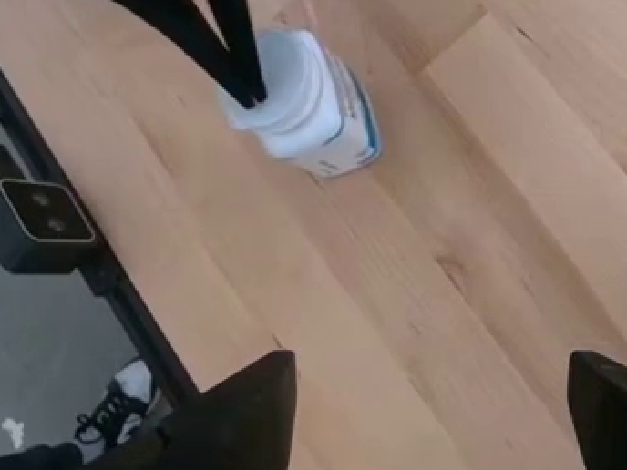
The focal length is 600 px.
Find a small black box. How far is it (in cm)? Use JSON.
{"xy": [26, 212], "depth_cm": 31.0}
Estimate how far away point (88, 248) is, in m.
0.336
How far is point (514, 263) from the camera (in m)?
0.279
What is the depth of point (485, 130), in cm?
28.4
